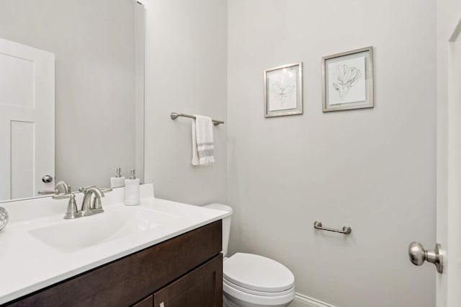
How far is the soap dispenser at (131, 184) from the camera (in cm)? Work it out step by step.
Endpoints: (132, 168), (131, 205)
Physical span: about 18.8 cm
Span in pixels = sqrt((132 - 131)^2 + (205 - 168)^2) = 37 px
Focal length: about 220 px
Depth = focal length * physical span / span in pixels = 220 * 18.8 / 37 = 111.8 cm
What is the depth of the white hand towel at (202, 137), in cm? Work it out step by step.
Endpoints: (202, 115), (202, 165)
Physical span: about 35.2 cm
Span in pixels = 165 - 115 = 50 px
Depth = focal length * physical span / span in pixels = 220 * 35.2 / 50 = 154.9 cm
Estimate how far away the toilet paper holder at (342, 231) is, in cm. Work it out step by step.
Endpoints: (313, 224), (351, 231)
Physical span: about 25.1 cm
Span in pixels = sqrt((351 - 313)^2 + (231 - 224)^2) = 39 px
Depth = focal length * physical span / span in pixels = 220 * 25.1 / 39 = 141.6 cm
